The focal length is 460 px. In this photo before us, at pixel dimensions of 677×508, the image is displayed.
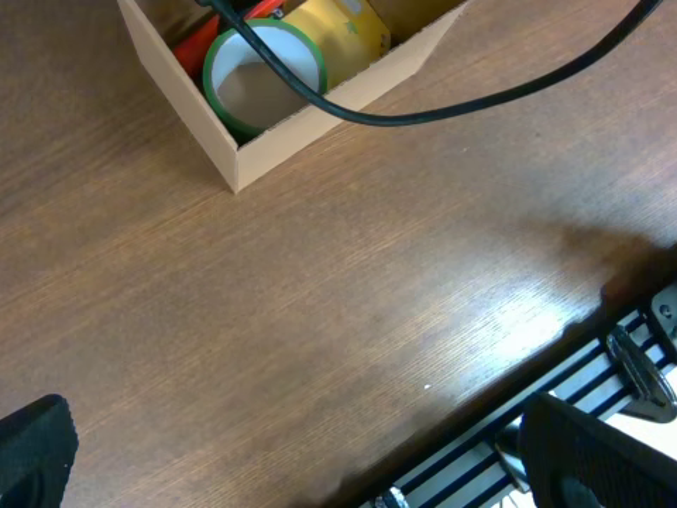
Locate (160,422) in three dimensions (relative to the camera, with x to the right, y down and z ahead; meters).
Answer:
(-0.133, 0.126, 0.332)

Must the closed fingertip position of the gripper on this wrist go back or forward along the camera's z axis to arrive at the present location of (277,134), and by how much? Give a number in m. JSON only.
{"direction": "forward", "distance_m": 0.196}

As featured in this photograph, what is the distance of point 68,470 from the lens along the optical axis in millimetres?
90

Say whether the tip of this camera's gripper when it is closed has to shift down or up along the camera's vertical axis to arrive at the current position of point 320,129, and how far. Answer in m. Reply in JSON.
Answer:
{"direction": "up", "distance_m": 0.132}

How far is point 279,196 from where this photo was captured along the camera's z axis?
36.9 centimetres

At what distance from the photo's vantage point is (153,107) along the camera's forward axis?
0.355 m

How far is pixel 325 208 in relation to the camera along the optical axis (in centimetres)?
37.6

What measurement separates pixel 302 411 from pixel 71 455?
278mm

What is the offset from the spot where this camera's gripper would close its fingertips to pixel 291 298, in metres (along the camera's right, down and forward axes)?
(-0.030, 0.001, 0.268)

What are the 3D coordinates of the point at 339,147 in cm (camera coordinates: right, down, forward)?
(0.0, -8.9, 38.4)

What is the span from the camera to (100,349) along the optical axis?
0.328 m

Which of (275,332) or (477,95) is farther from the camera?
(477,95)

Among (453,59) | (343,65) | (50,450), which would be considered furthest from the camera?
(453,59)

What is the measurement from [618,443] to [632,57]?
500 mm

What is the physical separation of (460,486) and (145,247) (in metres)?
0.305

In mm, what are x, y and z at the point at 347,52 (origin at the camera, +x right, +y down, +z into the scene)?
(7, -166, 378)

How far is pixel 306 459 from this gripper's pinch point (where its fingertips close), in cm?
28.6

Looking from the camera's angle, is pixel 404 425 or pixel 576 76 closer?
pixel 404 425

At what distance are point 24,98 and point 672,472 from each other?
0.422 m

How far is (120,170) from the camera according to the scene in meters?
0.345

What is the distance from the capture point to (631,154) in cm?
44.4

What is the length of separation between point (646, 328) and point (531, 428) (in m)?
0.384

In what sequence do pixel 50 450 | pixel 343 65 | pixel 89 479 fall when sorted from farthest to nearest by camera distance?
1. pixel 343 65
2. pixel 89 479
3. pixel 50 450

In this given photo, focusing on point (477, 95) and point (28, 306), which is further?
point (477, 95)

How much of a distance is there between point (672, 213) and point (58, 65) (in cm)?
55.1

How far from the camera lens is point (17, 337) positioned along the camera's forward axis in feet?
1.037

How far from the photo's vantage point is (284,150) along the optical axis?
0.344 meters
